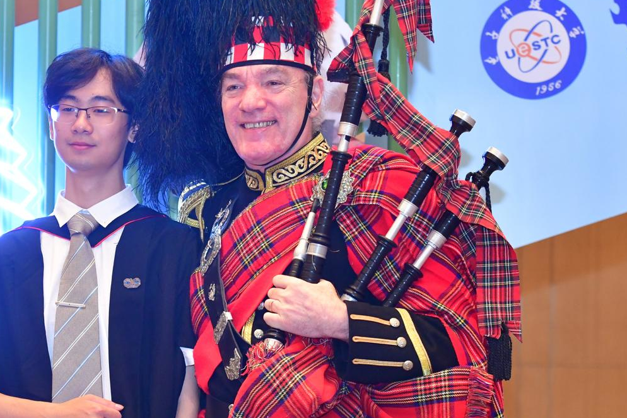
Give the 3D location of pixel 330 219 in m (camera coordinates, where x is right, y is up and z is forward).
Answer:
(0.03, -0.02, 1.65)

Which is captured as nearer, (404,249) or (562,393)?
(404,249)

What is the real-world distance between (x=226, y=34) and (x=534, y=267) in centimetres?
340

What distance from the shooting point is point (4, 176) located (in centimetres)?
256

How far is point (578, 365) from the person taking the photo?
4968 mm

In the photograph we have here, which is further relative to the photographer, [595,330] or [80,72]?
[595,330]

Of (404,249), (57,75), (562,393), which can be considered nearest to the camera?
(404,249)

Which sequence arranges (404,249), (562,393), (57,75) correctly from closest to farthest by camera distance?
(404,249) → (57,75) → (562,393)

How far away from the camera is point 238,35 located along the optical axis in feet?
6.13

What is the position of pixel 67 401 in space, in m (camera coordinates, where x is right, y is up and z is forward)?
(-0.47, -0.37, 1.84)

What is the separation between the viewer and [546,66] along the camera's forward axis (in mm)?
3318

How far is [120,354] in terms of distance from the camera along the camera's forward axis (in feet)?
6.30

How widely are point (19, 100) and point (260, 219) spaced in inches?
49.1

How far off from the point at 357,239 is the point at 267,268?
164 millimetres

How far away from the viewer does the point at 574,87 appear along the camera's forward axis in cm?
343

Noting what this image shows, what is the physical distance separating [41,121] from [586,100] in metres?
1.85

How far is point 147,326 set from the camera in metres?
1.96

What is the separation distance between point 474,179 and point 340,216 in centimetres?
30

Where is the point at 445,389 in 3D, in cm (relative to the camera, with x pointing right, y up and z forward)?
(21, -29, 160)

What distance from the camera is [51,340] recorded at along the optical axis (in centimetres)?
194

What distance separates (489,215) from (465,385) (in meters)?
0.31

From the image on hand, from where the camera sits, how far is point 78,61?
6.65ft

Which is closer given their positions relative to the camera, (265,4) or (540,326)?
(265,4)
